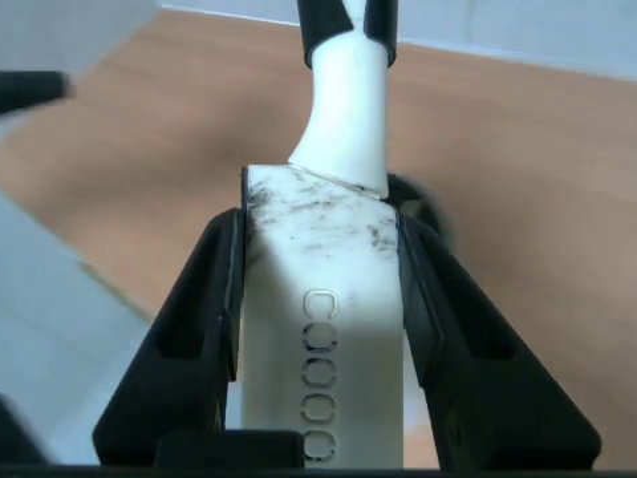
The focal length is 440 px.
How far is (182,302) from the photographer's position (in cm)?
9.4

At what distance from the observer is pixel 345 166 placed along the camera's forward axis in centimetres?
12.7

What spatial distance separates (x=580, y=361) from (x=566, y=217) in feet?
0.52

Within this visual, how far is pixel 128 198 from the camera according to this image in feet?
2.29

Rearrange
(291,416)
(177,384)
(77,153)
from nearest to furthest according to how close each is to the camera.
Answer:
(177,384)
(291,416)
(77,153)

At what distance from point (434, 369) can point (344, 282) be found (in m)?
0.04

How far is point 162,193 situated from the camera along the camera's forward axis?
0.68m

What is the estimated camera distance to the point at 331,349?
0.12m

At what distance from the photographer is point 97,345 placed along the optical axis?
1.28m

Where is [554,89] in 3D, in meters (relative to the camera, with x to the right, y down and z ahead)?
(0.307, -0.196, 0.590)

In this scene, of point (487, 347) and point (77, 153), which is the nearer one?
point (487, 347)

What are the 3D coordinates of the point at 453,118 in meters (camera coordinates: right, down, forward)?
(0.183, -0.164, 0.608)

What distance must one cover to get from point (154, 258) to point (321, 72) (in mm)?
526

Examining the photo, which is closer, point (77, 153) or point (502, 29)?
point (502, 29)

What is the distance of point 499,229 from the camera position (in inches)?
19.28

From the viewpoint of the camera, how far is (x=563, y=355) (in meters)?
0.40

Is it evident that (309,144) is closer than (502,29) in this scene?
Yes

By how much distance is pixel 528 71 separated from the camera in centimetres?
61.7

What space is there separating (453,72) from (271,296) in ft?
2.12

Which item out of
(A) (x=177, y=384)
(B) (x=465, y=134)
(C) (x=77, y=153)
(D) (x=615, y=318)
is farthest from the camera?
(C) (x=77, y=153)

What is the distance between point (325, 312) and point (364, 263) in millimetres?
17

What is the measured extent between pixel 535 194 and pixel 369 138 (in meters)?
0.44

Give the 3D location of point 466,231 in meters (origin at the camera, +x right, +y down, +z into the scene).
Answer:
(0.164, -0.008, 0.499)
